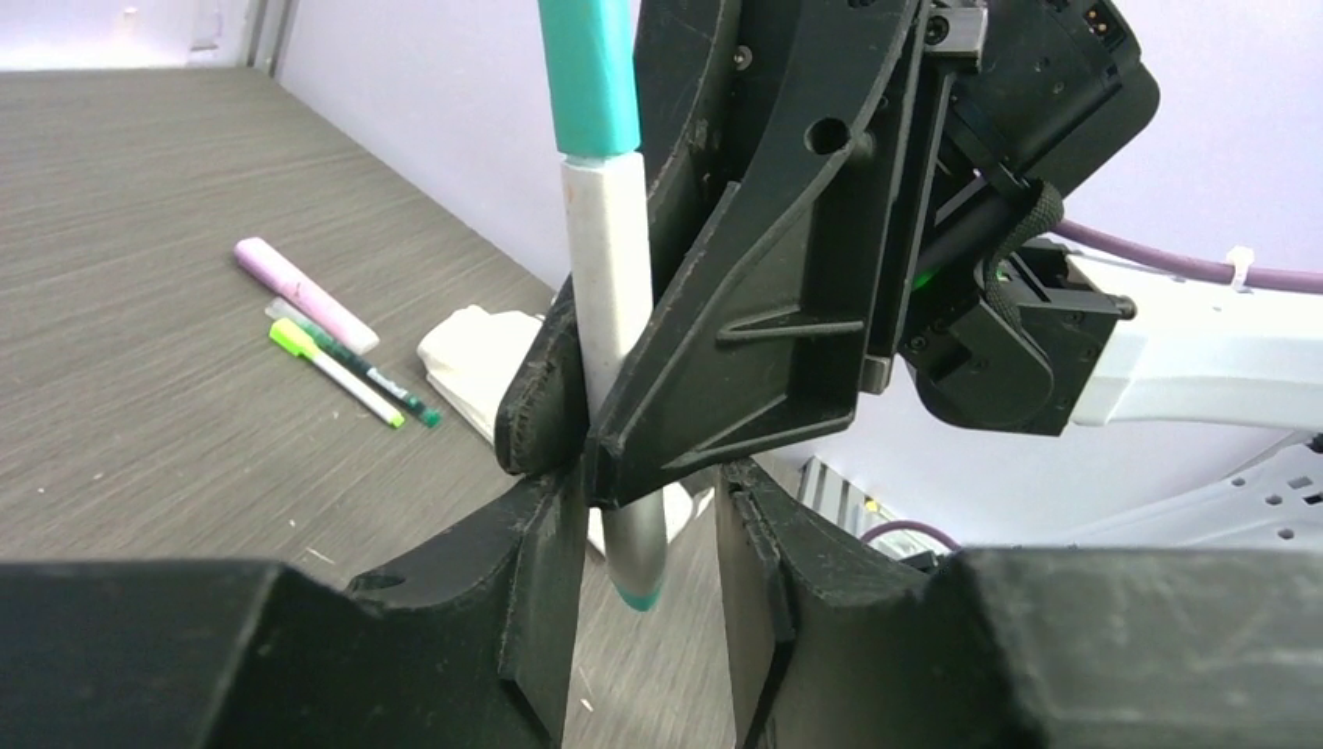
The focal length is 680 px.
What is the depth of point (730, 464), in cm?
12.9
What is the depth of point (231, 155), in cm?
56.2
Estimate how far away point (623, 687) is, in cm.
40.7
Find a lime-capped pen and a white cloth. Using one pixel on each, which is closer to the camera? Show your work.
Lime-capped pen: at (295, 342), depth ≈ 44.5 cm
White cloth: at (475, 347), depth ≈ 49.9 cm
Compare the depths: 44.5 < 49.9
Answer: lime-capped pen
